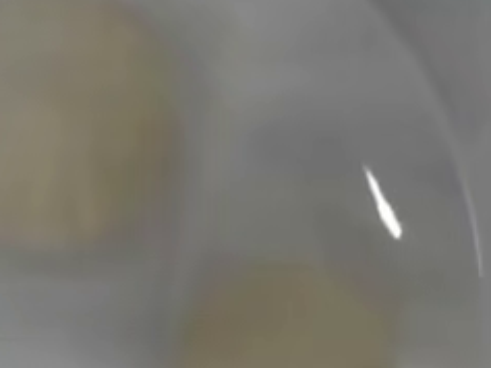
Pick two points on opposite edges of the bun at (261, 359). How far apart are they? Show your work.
Actual size ≈ 8.0 cm
Opposite edges: (177, 359), (394, 359)
Apparent size = 394 - 177 = 217 px
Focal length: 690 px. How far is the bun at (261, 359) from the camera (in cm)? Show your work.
Distance from the camera = focal length * actual size / apparent size = 690 * 8.0 / 217 = 25.4 cm
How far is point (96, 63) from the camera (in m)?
0.226
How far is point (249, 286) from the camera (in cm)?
24.3
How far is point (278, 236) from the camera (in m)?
0.243
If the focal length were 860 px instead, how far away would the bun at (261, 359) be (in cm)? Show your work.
Distance from the camera = focal length * actual size / apparent size = 860 * 8.0 / 217 = 31.7 cm
